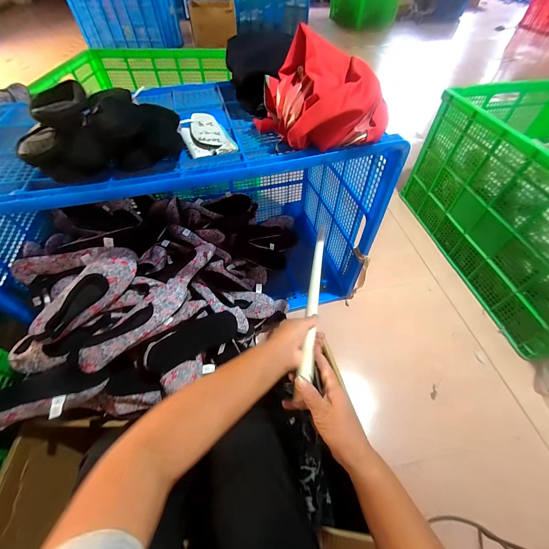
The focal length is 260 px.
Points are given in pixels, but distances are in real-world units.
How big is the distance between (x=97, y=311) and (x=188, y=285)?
242 mm

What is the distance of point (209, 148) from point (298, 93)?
0.227 meters

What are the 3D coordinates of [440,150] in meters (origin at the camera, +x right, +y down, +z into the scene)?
(0.781, -0.584, 1.210)

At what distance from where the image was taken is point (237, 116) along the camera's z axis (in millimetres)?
745

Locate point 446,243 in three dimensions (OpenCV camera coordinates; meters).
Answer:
(0.832, -0.150, 1.243)

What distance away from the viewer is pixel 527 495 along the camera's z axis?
0.773m

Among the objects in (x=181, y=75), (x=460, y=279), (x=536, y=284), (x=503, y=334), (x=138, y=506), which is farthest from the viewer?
(x=181, y=75)

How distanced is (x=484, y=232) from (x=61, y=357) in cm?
144.9

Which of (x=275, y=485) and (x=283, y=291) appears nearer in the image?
(x=275, y=485)

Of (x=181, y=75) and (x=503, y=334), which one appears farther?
(x=181, y=75)

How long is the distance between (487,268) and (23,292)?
1.595m

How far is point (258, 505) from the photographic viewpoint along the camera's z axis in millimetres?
375

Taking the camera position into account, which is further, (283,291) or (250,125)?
(283,291)

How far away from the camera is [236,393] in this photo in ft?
1.169

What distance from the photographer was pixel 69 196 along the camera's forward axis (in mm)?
479

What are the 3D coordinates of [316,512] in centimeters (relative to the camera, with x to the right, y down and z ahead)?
(10.6, 59.8, 64.3)

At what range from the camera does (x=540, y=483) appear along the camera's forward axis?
0.768 metres

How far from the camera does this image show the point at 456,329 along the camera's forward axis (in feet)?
3.366

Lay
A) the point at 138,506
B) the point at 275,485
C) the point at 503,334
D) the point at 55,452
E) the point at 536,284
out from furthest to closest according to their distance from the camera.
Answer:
the point at 503,334 > the point at 536,284 > the point at 55,452 > the point at 275,485 > the point at 138,506

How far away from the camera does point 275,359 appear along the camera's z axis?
0.396 meters

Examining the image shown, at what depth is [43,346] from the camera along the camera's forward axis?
0.566m

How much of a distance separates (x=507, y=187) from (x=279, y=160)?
0.939m

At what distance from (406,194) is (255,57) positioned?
1140mm
